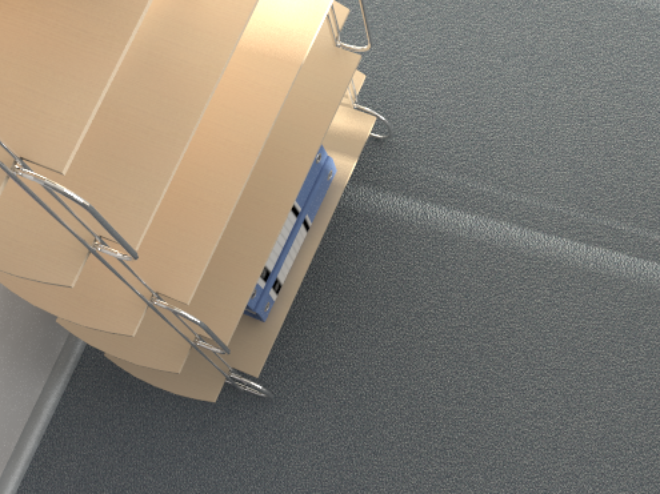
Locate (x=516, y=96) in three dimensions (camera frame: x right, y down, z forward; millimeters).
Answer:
(374, -300, 2398)

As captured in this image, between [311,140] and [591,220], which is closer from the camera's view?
[311,140]

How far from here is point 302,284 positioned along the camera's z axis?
2336 mm

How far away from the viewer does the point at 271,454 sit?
2.24 m

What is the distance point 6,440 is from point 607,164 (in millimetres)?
1278

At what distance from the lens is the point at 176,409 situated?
2.29 meters

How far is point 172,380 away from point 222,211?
55 centimetres

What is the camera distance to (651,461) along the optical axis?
213 cm

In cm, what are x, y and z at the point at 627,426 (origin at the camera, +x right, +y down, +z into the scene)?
(55, 33, 216)

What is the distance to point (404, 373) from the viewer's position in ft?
7.38

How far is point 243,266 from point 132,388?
1.65ft

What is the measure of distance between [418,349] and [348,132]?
44cm

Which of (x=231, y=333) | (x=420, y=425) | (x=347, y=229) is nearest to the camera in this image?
(x=231, y=333)

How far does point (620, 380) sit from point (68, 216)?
1158 mm

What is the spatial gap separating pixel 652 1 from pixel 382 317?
0.84m

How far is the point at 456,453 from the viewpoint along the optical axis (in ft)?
7.18

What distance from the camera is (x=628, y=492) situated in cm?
212

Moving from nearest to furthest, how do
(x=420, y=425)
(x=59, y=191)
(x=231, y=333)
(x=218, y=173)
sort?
(x=59, y=191)
(x=218, y=173)
(x=231, y=333)
(x=420, y=425)

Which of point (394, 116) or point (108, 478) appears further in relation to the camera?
point (394, 116)

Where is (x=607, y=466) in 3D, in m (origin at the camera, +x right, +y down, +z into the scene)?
(0.51, 0.40, 2.14)

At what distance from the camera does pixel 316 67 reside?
2.05 m

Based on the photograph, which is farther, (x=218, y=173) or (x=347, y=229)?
(x=347, y=229)

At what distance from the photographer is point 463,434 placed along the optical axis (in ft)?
7.21
